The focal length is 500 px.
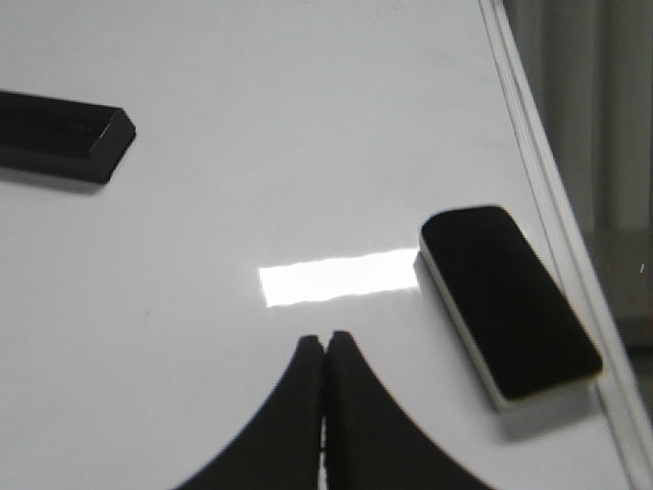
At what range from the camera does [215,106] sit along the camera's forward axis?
1.359 ft

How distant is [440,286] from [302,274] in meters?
0.085

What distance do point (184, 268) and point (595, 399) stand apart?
245 mm

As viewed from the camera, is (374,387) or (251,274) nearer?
(374,387)

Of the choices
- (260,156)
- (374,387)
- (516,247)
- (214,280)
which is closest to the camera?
(374,387)

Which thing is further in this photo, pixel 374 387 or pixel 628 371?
pixel 628 371

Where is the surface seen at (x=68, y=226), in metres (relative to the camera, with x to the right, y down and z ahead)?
(-0.183, -0.006, 0.352)

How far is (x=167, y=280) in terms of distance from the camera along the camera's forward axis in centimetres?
31.8

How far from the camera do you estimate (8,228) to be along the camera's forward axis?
35.7 centimetres

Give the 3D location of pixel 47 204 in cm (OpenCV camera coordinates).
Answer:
(-20.6, -2.2, 36.7)

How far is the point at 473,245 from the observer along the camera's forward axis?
0.284m

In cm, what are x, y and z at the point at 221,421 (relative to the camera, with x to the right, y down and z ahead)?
(-5.7, 9.9, 26.5)

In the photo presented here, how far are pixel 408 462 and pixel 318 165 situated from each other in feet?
1.017

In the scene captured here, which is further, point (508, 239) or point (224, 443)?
point (508, 239)

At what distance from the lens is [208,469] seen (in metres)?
0.065

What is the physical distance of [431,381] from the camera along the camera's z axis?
0.267 meters

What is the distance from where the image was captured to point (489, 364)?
247 millimetres

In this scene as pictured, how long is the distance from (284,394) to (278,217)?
25.8 centimetres

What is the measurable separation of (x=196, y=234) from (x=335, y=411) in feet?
0.881

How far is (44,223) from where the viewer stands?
1.170 feet

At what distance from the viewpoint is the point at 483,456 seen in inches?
9.63

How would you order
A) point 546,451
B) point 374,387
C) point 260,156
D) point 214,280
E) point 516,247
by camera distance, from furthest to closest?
point 260,156
point 214,280
point 516,247
point 546,451
point 374,387

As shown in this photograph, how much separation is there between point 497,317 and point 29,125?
36.4 centimetres
